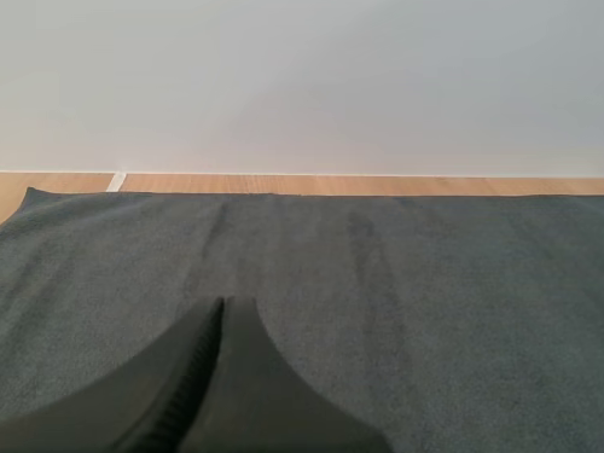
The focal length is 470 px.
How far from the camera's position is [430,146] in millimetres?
486

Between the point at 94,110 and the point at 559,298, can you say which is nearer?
the point at 559,298

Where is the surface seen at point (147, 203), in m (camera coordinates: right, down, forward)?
(-0.143, -0.021, 0.427)

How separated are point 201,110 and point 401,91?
194 millimetres

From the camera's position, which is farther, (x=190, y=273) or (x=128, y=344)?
(x=190, y=273)

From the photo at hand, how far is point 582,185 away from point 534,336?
0.26 m

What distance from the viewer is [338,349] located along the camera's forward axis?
0.959 feet

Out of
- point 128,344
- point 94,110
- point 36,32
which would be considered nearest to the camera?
point 128,344

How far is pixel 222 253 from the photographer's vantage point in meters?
0.37

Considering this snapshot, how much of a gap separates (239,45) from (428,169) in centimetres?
23.3

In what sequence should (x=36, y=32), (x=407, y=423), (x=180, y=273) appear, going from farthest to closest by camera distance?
(x=36, y=32)
(x=180, y=273)
(x=407, y=423)

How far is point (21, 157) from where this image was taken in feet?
1.51

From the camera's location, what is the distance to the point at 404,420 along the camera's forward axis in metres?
0.26

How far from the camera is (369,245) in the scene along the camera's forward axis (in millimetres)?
395

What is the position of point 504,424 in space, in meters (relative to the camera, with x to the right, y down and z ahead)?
(0.108, 0.106, 0.263)

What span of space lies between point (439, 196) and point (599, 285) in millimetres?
155

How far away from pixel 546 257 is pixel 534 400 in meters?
0.15

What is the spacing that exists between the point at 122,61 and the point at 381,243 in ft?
0.93

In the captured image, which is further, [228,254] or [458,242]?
[458,242]

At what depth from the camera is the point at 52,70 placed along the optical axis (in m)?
0.41

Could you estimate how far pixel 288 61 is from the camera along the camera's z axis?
1.390 feet

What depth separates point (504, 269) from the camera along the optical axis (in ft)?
1.23

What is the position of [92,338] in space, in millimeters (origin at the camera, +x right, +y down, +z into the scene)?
(-131, 70, 291)
